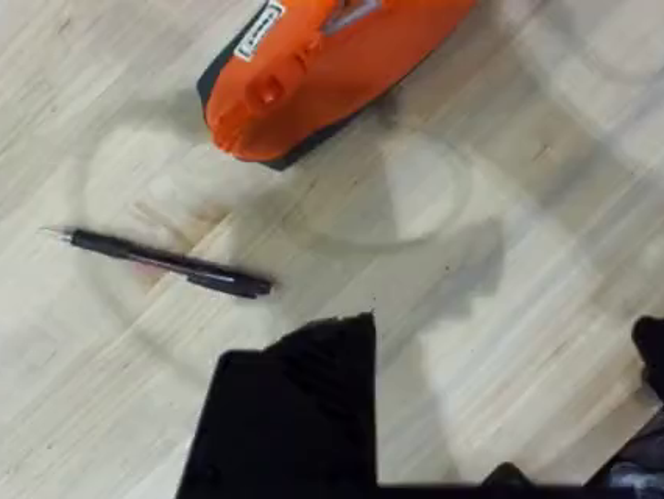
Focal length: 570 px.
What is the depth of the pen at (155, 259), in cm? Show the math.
Physical size ≈ 14.6 cm
Endpoints: (46, 227), (269, 293)
Size in pixels = √((269 − 46)² + (293 − 227)²) = 233 px
Depth = focal length × physical size / size in pixels = 570 × 14.6 / 233 = 35.7 cm
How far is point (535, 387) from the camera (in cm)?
45.4
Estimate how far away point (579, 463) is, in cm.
47.6
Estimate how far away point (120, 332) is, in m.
0.382
